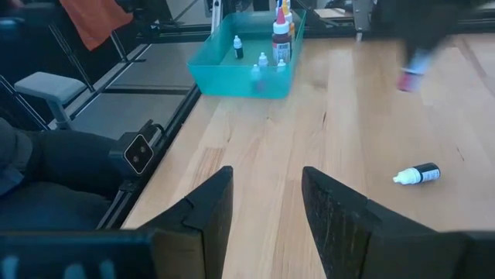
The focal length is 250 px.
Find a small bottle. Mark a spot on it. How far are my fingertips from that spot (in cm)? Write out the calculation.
Where the fingertips would meet: at (270, 180), depth ~ 10.9 cm
Small bottle: at (423, 173), depth ~ 27.9 cm
Forward = object depth - fingertip depth = 27.9 - 10.9 = 17.0 cm
Right of the fingertips ~ 18.9 cm
Down from the fingertips ~ 2.2 cm
Distance = sqrt(forward**2 + right**2 + down**2) = sqrt(17.0**2 + 18.9**2 + 2.2**2) = 25.5 cm
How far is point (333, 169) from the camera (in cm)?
31.9
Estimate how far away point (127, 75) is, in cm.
241.2
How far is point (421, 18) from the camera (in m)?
0.253
